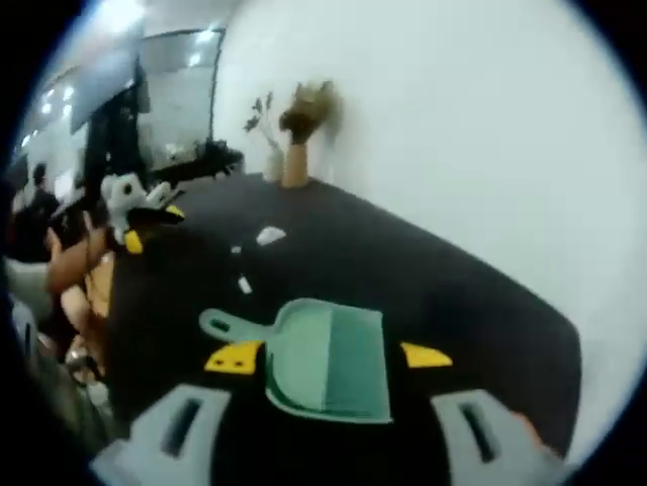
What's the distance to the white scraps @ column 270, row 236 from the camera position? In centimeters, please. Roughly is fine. 39 centimeters, roughly.
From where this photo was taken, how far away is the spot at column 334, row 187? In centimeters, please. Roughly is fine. I'd estimate 69 centimeters.
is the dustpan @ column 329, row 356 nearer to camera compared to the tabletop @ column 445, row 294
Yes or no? yes
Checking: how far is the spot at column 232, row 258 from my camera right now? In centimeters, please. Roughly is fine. Its depth is about 33 centimeters.
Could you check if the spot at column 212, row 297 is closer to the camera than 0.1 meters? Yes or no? no
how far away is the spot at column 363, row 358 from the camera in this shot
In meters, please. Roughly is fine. 0.19 meters.
